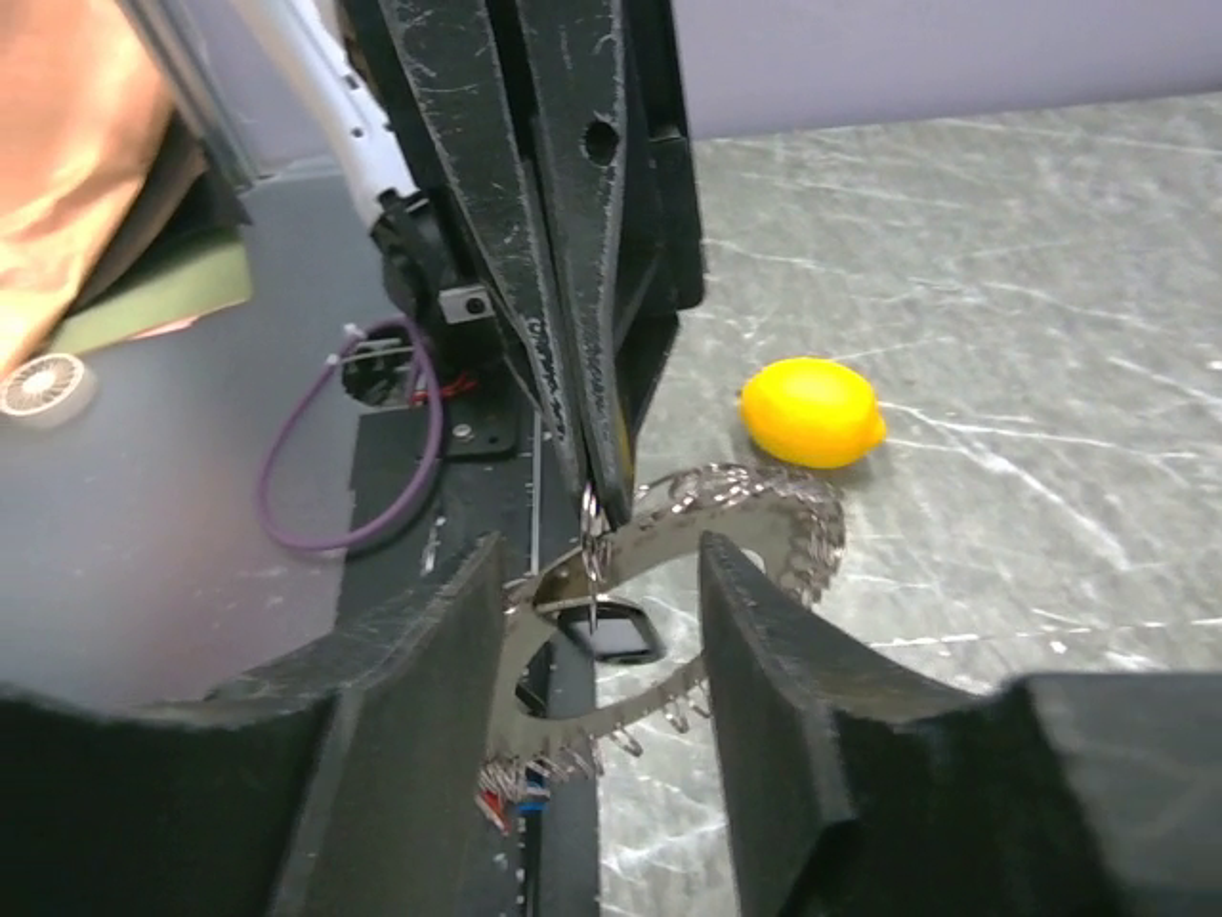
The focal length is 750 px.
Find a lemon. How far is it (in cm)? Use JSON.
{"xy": [808, 409], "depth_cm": 44.8}
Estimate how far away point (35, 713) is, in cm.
3.8
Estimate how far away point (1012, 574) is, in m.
0.435
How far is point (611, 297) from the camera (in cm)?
16.4
